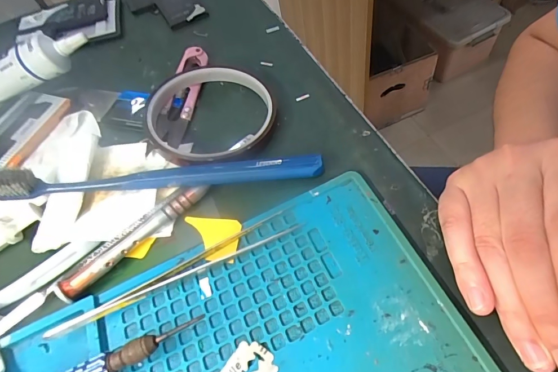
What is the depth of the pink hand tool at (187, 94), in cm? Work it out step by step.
Opposite edges: (199, 46), (175, 118)
Actual span across the view: about 5.8 cm
Span in the image = sqrt((199 - 175)^2 + (118 - 46)^2) = 76 px
Focal length: about 340 px
Depth = focal length * actual span / span in the image = 340 * 5.8 / 76 = 25.9 cm
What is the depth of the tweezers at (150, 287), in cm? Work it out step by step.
Opposite edges: (43, 335), (258, 227)
Actual span across the view: about 12.8 cm
Span in the image = sqrt((258 - 43)^2 + (335 - 227)^2) = 241 px
Depth = focal length * actual span / span in the image = 340 * 12.8 / 241 = 18.1 cm
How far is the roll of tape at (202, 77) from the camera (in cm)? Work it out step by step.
Opposite edges: (145, 115), (277, 115)
Actual span across the view: about 9.1 cm
Span in the image = 277 - 145 = 132 px
Depth = focal length * actual span / span in the image = 340 * 9.1 / 132 = 23.4 cm
